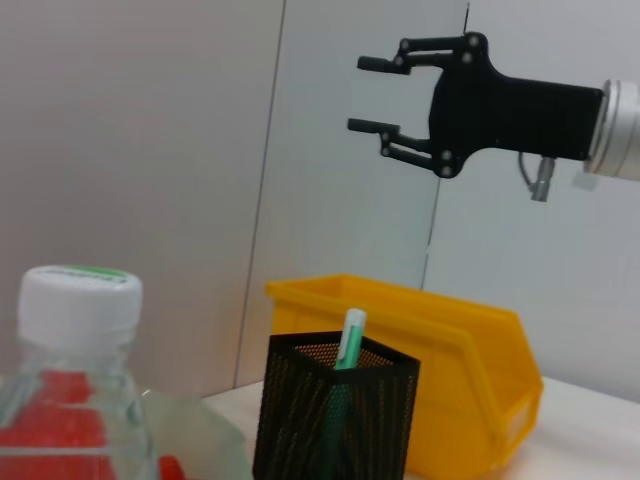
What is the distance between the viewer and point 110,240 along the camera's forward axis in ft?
1.518

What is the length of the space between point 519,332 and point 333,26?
35.8cm

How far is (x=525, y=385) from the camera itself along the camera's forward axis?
54.5 centimetres

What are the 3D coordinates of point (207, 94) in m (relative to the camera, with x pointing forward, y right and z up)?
(0.513, -0.088, 0.124)

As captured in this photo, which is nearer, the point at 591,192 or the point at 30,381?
the point at 30,381

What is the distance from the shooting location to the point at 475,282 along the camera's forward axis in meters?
0.899

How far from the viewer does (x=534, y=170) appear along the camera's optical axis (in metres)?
0.850

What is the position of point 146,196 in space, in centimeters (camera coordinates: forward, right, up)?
(48.1, -13.1, 3.6)

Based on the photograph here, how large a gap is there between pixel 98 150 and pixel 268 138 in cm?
18.6

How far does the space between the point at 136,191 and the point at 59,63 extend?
0.107 metres

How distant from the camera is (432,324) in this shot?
1.493 feet

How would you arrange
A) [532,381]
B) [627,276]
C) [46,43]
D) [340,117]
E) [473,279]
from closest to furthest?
1. [46,43]
2. [532,381]
3. [340,117]
4. [627,276]
5. [473,279]

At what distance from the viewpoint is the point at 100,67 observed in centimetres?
43.0

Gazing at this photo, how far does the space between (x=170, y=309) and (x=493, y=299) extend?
0.528 metres

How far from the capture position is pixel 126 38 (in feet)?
1.452

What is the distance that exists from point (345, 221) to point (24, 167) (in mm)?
398

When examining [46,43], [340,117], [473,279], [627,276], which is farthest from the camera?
[473,279]

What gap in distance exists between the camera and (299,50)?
1.969 feet

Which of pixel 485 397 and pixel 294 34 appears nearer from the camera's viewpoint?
pixel 485 397

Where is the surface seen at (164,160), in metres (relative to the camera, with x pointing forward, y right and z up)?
(0.489, -0.119, 0.066)

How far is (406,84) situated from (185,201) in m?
0.393

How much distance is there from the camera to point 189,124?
0.503m

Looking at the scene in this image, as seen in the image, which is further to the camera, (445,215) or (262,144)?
(445,215)
